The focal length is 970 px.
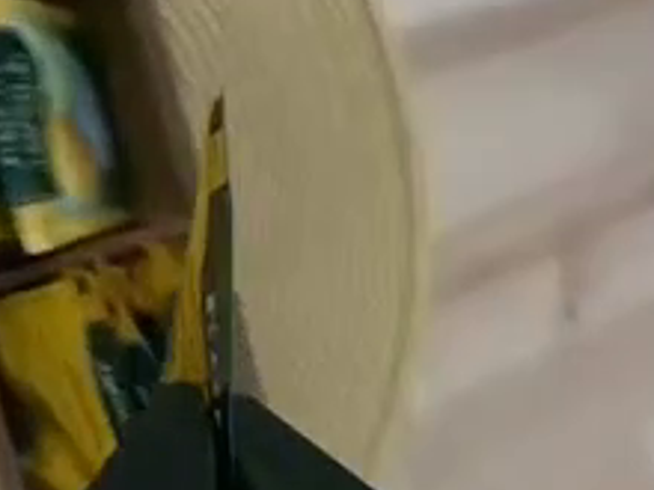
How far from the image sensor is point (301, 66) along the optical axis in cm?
33.7

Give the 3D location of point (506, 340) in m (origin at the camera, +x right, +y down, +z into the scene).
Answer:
(0.065, 0.036, 0.381)

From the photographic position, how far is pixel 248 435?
0.297 ft

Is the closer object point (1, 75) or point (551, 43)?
point (1, 75)

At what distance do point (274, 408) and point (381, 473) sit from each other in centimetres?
4.9

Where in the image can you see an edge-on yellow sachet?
(212,239)

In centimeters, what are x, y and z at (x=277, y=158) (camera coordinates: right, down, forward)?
(-1.8, -2.9, 33.0)

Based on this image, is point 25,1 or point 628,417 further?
point 628,417

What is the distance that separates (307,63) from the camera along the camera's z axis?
0.338m

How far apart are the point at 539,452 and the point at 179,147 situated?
0.670 feet

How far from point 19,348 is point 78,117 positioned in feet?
0.229

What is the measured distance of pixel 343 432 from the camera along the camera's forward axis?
1.107 feet

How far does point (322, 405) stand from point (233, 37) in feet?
0.419

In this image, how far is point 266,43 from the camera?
1.081 ft

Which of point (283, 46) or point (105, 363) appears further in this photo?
point (283, 46)

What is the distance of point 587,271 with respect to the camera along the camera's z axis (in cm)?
40.6

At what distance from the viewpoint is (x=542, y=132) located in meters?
0.397

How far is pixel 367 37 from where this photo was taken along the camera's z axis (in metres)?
0.352
